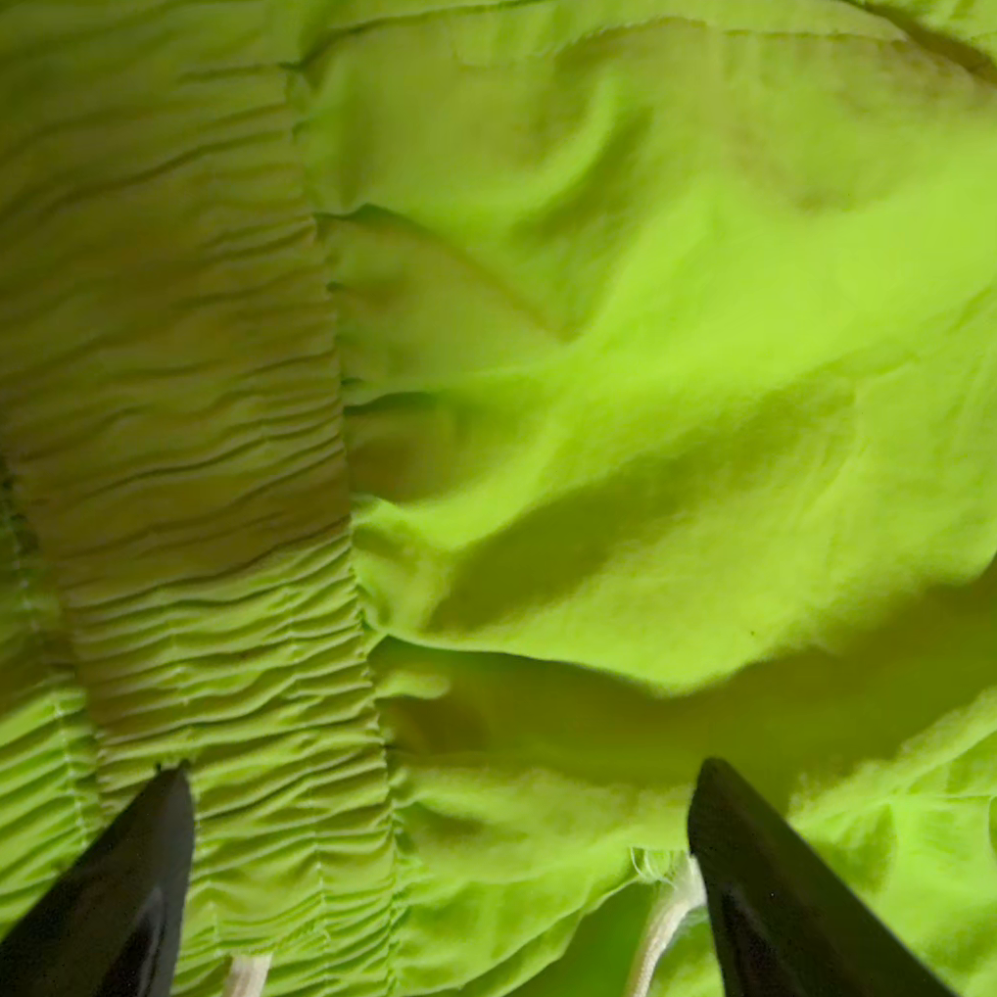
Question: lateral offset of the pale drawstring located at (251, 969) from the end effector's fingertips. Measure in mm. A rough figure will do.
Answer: left: 34 mm

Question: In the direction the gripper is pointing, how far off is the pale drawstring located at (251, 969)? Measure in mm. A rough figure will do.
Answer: 6 mm

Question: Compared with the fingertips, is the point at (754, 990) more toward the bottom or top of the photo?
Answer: bottom

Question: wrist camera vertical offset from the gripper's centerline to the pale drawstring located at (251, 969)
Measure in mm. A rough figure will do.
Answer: down: 51 mm

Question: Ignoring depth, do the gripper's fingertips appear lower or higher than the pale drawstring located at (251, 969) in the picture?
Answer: higher

